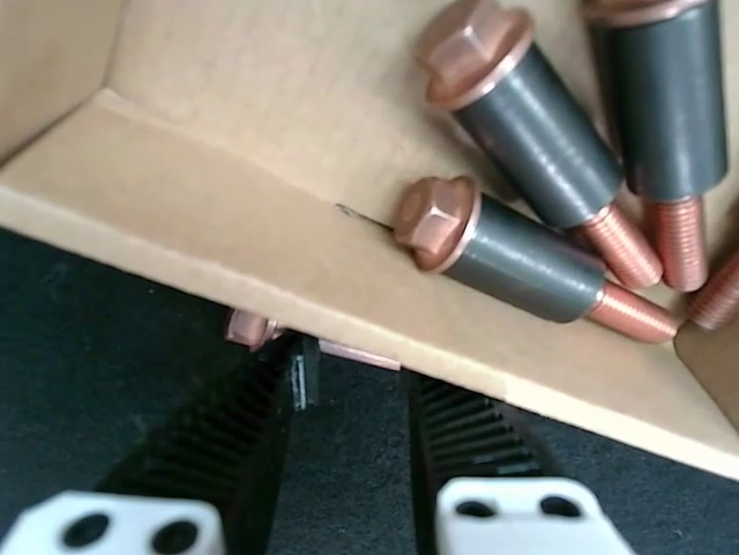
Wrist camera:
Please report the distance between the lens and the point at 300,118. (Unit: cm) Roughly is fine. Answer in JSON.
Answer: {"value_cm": 11}
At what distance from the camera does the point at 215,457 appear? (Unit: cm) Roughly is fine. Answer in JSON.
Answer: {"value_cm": 9}
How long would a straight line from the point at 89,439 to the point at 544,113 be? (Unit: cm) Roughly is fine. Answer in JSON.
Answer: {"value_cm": 14}
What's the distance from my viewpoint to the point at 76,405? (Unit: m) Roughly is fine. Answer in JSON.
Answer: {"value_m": 0.14}
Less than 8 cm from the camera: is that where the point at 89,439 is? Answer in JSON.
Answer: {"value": false}
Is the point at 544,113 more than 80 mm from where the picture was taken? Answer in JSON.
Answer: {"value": true}
